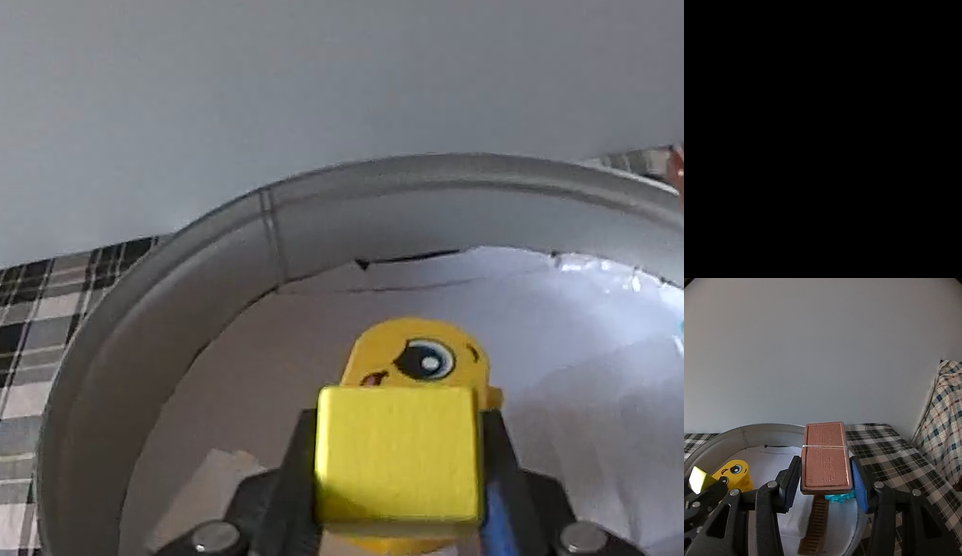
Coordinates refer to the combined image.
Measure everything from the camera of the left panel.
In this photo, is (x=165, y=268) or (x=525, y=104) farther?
(x=525, y=104)

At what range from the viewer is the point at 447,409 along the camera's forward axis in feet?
0.315

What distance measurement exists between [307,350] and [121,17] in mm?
198

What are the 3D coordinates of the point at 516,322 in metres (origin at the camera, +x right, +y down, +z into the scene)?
(0.075, 0.019, 0.239)

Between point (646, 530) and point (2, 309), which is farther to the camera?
point (2, 309)

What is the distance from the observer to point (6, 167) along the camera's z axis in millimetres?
295

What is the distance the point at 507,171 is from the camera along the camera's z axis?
0.244m

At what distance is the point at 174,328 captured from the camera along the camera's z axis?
0.682 feet

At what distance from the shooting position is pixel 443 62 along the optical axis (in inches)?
12.52

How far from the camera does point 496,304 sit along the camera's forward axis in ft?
0.819

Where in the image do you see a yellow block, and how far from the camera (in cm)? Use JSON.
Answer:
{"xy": [398, 456], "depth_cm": 9.4}

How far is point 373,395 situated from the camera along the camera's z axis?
9.9 cm

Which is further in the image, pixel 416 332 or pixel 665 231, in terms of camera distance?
pixel 665 231

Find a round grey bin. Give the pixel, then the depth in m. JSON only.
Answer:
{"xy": [247, 215], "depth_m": 0.225}

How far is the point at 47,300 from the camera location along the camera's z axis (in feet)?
0.949

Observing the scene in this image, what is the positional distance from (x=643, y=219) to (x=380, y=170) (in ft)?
0.386

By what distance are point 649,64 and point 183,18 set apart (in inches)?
11.99

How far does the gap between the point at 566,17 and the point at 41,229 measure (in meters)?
0.348

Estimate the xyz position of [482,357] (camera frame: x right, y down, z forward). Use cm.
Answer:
(3.6, 2.1, 14.7)
